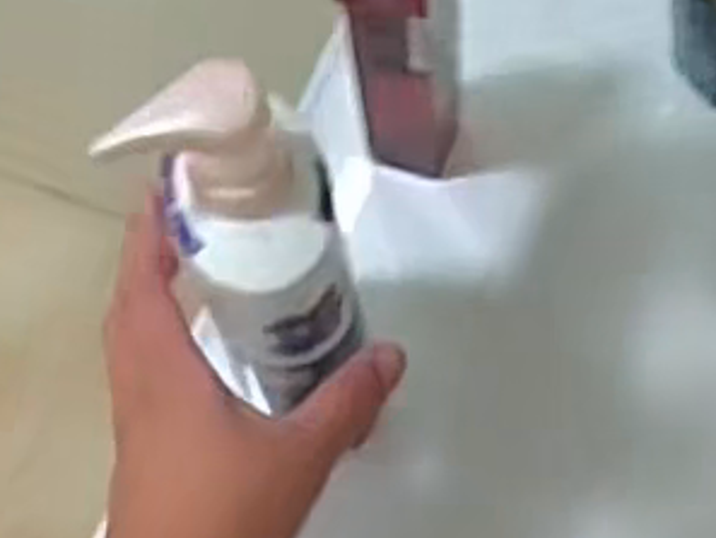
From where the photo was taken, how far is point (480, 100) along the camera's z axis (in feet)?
2.359

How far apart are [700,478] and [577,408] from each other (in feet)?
0.273

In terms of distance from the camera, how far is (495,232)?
737 mm

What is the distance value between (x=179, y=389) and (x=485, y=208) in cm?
28.1

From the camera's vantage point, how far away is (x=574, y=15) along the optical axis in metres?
0.807

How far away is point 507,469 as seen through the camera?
0.857 meters

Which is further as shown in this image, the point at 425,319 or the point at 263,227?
the point at 425,319

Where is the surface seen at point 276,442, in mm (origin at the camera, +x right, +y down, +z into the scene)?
(-28, 59, 489)

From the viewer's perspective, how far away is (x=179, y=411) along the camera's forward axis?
0.490 meters

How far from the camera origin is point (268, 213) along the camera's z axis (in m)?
0.493

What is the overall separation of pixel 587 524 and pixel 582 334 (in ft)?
0.378

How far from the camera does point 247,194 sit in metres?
0.488

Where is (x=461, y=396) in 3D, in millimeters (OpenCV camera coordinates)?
(62, 76, 853)

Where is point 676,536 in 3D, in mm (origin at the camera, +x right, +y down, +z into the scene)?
(189, 159, 850)

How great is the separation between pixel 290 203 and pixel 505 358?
1.252 ft

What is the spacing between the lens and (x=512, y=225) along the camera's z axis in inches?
28.95

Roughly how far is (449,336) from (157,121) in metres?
0.419

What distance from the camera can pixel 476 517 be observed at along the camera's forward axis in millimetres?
856

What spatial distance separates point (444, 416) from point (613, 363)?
0.104 metres
